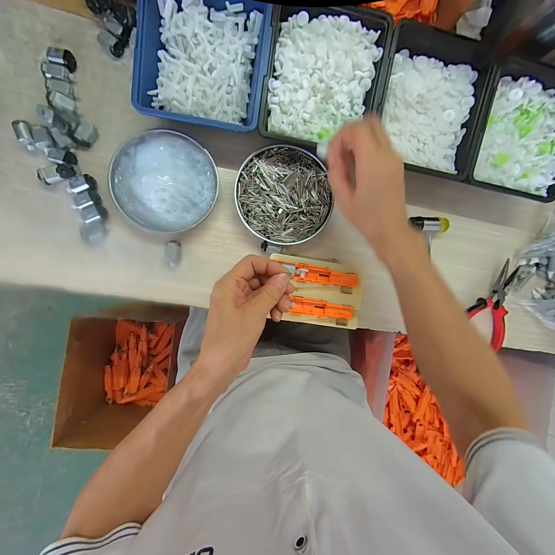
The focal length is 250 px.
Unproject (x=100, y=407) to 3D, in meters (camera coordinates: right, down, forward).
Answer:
(-0.513, 0.378, 0.734)

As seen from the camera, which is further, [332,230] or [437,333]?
[332,230]

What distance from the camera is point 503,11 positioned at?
36.8 centimetres

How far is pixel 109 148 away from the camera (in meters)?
0.337

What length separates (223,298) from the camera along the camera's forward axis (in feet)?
0.811

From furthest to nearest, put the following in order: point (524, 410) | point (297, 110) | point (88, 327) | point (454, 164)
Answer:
1. point (88, 327)
2. point (524, 410)
3. point (454, 164)
4. point (297, 110)

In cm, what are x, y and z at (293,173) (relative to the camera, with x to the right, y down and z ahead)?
(2.2, -14.3, 34.7)

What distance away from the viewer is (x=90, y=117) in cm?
33.4

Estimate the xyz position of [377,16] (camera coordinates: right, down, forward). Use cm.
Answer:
(12.0, -31.3, 30.2)

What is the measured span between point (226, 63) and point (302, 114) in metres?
0.114

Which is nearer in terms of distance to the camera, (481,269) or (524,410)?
(481,269)

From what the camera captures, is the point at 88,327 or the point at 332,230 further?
the point at 88,327

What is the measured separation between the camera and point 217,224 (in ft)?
1.168

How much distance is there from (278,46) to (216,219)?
22.2 cm

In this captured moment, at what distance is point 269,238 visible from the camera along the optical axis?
350 mm

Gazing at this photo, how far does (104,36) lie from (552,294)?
76.0cm

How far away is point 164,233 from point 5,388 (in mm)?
1121

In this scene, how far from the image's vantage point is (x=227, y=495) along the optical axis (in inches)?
10.03

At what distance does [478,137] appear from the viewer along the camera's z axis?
33.8 centimetres

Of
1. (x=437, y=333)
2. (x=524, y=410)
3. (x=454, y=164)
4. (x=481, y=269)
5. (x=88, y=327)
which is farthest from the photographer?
(x=88, y=327)

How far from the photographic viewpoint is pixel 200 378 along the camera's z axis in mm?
234

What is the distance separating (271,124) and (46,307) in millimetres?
1107

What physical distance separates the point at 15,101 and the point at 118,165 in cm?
15.1
